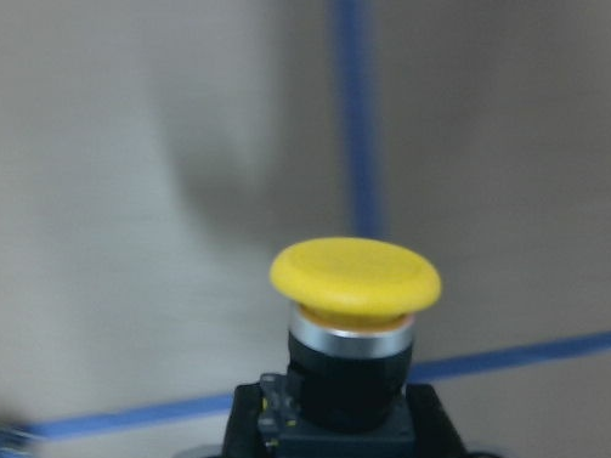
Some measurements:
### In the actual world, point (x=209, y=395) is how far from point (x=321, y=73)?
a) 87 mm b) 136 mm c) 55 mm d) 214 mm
b) 136 mm

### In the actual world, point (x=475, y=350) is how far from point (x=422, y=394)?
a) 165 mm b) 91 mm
b) 91 mm

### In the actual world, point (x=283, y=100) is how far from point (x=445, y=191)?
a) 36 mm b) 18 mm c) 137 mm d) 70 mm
d) 70 mm

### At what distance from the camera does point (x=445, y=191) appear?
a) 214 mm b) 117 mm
a) 214 mm

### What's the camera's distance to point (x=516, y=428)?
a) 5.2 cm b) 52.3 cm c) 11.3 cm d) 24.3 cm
d) 24.3 cm

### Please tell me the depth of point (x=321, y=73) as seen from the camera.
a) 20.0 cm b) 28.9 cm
a) 20.0 cm

